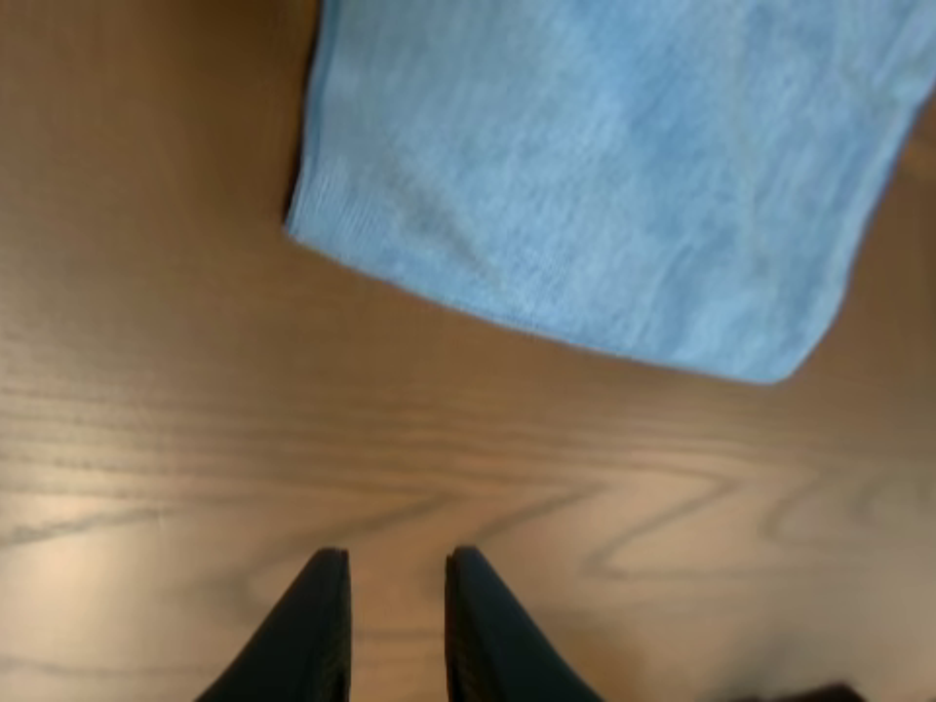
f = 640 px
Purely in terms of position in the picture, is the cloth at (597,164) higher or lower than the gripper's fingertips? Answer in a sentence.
The cloth at (597,164) is higher in the picture.
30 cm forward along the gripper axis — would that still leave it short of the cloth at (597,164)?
No.
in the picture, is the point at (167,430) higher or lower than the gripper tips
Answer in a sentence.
In the picture, the point at (167,430) appears higher than the gripper tips.
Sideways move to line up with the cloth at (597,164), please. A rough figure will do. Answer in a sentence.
The horizontal offset in the image from the tool tip to the cloth at (597,164) is 3 in right.
